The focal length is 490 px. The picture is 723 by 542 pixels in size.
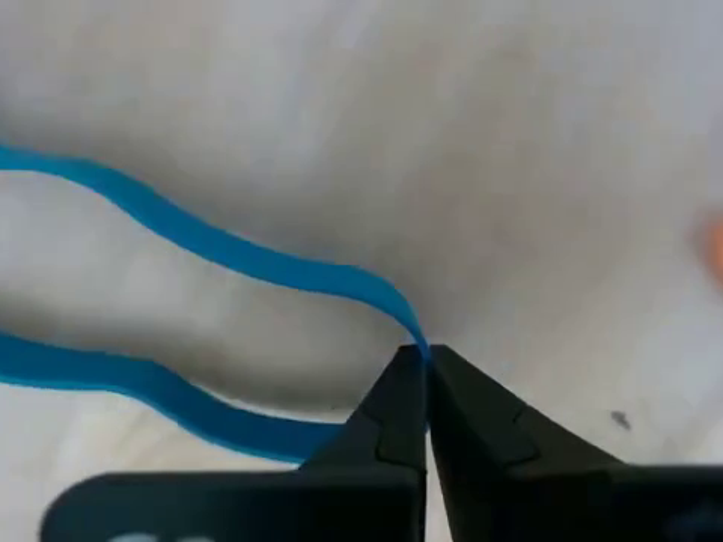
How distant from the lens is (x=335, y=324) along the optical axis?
0.11 metres

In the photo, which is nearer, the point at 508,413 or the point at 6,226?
the point at 508,413

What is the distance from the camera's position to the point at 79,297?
0.11 m

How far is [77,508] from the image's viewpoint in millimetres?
36

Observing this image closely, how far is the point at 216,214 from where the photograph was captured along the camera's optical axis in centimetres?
10.4

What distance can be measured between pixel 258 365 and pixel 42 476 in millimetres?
71

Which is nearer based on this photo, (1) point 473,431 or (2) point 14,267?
(1) point 473,431

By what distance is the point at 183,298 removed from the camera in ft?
0.37

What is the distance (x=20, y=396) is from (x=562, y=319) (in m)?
0.13

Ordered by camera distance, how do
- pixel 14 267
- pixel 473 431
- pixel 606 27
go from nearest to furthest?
pixel 473 431 < pixel 606 27 < pixel 14 267

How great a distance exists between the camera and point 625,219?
0.337 feet

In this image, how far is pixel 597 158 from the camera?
98 mm

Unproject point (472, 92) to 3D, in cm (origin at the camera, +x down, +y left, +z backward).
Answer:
(-3.5, -2.2, -9.4)

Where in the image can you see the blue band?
(190,240)

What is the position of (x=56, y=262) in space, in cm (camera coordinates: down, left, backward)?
(-0.2, 6.7, -10.9)

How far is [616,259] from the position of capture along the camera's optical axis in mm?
106

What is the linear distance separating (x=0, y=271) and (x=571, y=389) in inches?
5.35

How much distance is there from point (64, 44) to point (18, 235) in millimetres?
42
